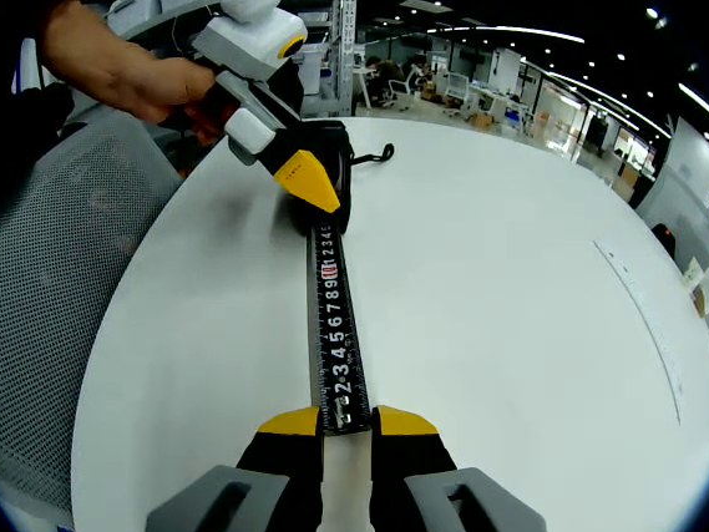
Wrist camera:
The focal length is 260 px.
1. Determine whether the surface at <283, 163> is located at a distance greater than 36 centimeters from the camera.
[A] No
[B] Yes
[A] No
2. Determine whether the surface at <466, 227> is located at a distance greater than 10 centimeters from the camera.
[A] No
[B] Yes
[B] Yes
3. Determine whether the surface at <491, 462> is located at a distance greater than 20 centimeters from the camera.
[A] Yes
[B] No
[B] No
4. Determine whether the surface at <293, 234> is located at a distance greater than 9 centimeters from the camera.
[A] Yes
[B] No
[A] Yes
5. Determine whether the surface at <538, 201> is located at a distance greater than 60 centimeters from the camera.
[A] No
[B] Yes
[A] No
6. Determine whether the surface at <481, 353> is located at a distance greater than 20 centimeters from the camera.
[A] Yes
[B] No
[B] No
